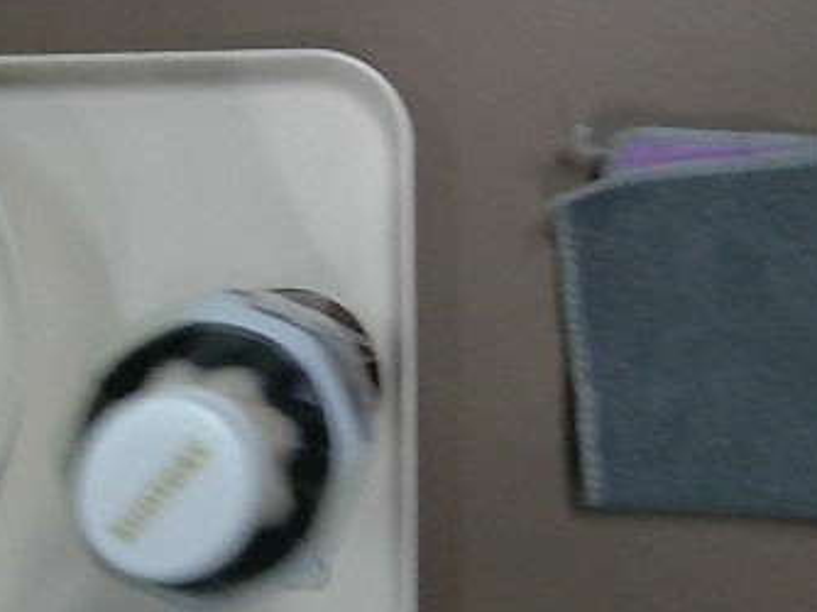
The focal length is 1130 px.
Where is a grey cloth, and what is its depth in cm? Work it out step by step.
Location: (766, 287)
Edge pixels: (758, 511), (767, 135)
Span in pixels = √((767 − 758)² + (511 − 135)²) = 376 px
Physical span ≈ 12.5 cm
Distance from the camera = focal length × physical span / span in pixels = 1130 × 12.5 / 376 = 37.6 cm
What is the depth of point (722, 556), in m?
0.376
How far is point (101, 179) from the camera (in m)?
0.406
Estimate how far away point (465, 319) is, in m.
0.392
